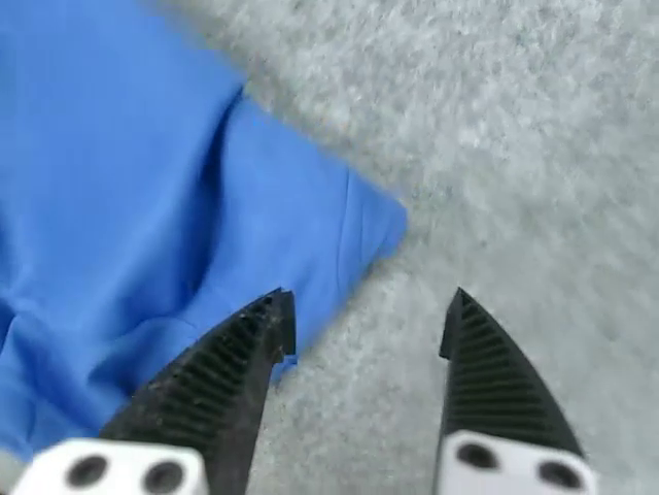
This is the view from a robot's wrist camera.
(1) Looking at this photo, what's the depth of point (x=425, y=336) (millimeters)? A rough figure will do. Digits only.
Solution: 200
(2) Please report the distance between the lens and point (x=595, y=311). I need it in millimeters. A rough figure will do. Digits only.
Solution: 201
(3) Depth check: which is nearer the camera, point (x=426, y=461) or point (x=426, y=212)?
Solution: point (x=426, y=212)
(4) Not the pixel distance, the real one: how far is point (x=444, y=367) from point (x=500, y=204) (millimeters)? A rough figure will do. Digits only.
Solution: 75
(5) Give me the depth of point (x=500, y=204). I need it in millimeters. A rough figure will do. Digits only.
Solution: 182
(6) Depth of point (x=477, y=270) from the viewer (millimeters)? A rough figure will do. Digits only.
Solution: 191
(7) At what distance from the camera does point (x=444, y=367) appear (millimeters)? A rough figure will do. Digits only.
Solution: 206
